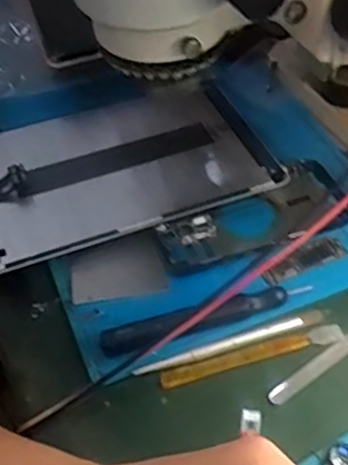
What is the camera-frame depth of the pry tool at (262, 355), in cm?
42.2
